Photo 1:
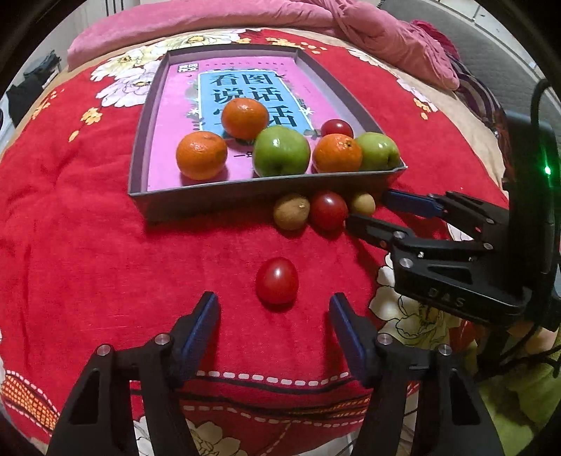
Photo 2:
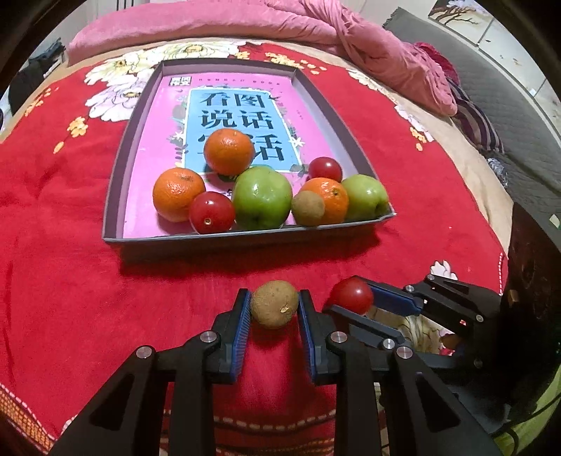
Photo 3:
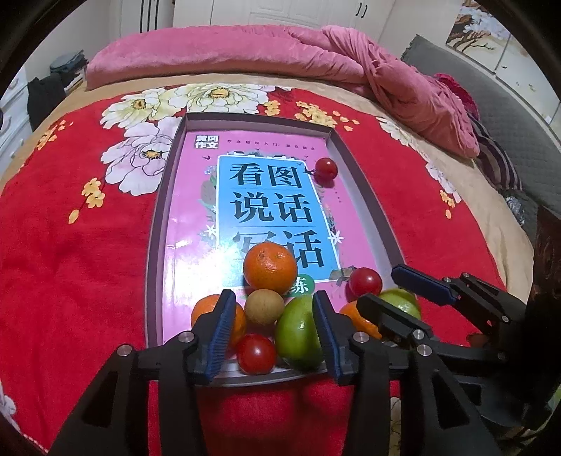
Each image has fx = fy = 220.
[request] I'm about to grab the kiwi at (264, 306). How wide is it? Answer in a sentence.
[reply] A gripper closing on the kiwi at (264, 306) needs an opening of about 2.7 centimetres.
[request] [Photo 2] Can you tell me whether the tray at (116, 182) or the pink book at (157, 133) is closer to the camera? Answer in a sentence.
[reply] Looking at the tray at (116, 182) and the pink book at (157, 133), the camera sits closer to the tray.
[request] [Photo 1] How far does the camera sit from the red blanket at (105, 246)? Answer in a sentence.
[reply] From where the picture was taken, the red blanket at (105, 246) is about 12.3 centimetres away.
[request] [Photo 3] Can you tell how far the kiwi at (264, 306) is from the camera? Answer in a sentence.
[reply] The kiwi at (264, 306) is at a depth of 13.8 centimetres.
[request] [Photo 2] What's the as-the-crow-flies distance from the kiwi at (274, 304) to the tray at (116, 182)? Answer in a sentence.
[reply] A straight line from the kiwi at (274, 304) to the tray at (116, 182) would be 13.9 centimetres long.
